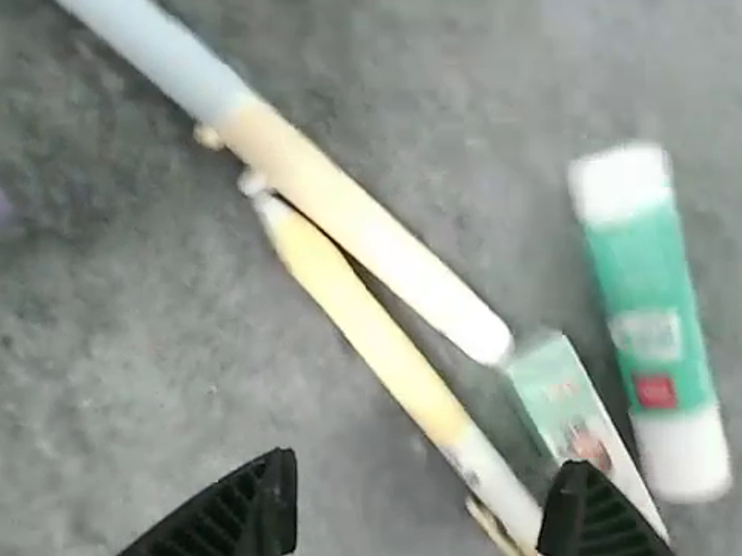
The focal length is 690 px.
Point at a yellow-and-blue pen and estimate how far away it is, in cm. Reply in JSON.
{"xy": [312, 175], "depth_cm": 14.9}
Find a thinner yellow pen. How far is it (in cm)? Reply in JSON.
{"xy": [372, 337], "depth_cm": 16.0}
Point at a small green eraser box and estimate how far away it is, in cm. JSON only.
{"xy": [558, 403], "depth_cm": 16.3}
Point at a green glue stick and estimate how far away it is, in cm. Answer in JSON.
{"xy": [647, 321], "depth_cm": 16.1}
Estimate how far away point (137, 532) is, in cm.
16.5
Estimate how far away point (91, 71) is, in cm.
14.7
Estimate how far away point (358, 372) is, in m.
0.17
